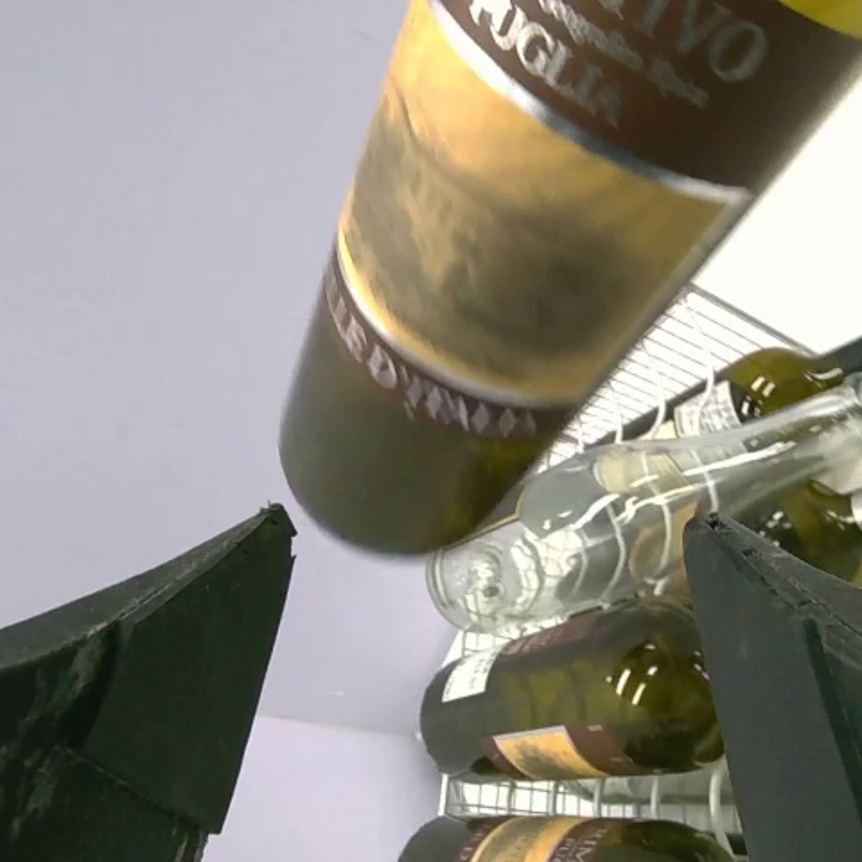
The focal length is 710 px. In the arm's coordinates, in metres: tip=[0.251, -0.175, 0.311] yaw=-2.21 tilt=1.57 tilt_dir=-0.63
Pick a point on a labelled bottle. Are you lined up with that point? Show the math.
Labelled bottle: at (774, 378)
Where the gripper would land if lowered vertically: right of the picture
Error right in the picture ~ -0.057 m
Error up in the picture ~ 0.212 m
Picture right, in the arm's axes = (cos(yaw), sin(yaw)) = (cos(-2.21), sin(-2.21)) = (-0.597, -0.803)
Picture up, in the arm's axes = (-sin(yaw), cos(yaw)) = (0.803, -0.597)
Move = error right * picture right + error up * picture up = -0.057 * (-0.597, -0.803) + 0.212 * (0.803, -0.597) = (0.204, -0.081) m
New position = tip + move = (0.251, -0.175) + (0.204, -0.081) = (0.455, -0.256) m
Distance to move = sqrt(0.204**2 + (-0.081)**2) = 0.219 m
Lined up (within 0.02 m)? 0.219 >= 0.02, so no
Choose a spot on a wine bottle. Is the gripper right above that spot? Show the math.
Wine bottle: at (598, 695)
Where the gripper would land if lowered vertically: right of the picture
Error right in the picture ~ -0.121 m
Error up in the picture ~ 0.024 m
Picture right, in the arm's axes = (cos(yaw), sin(yaw)) = (cos(-2.21), sin(-2.21)) = (-0.597, -0.803)
Picture up, in the arm's axes = (-sin(yaw), cos(yaw)) = (0.803, -0.597)
Move = error right * picture right + error up * picture up = -0.121 * (-0.597, -0.803) + 0.024 * (0.803, -0.597) = (0.092, 0.083) m
New position = tip + move = (0.251, -0.175) + (0.092, 0.083) = (0.343, -0.092) m
Distance to move = sqrt(0.092**2 + 0.083**2) = 0.124 m
Lined up (within 0.02 m)? 0.124 >= 0.02, so no
